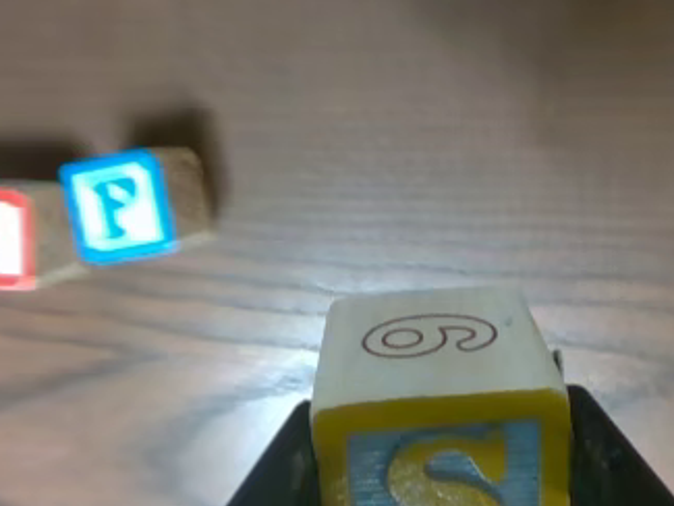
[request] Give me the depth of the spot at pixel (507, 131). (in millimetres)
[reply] 207 millimetres
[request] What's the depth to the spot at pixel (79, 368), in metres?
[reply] 0.256 metres
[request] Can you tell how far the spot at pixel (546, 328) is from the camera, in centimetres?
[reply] 21.5 centimetres
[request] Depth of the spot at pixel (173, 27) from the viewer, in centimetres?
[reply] 22.7 centimetres
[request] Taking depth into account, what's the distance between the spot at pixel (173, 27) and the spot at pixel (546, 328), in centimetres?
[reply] 15.8 centimetres
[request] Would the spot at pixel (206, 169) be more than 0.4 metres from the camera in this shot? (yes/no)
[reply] no
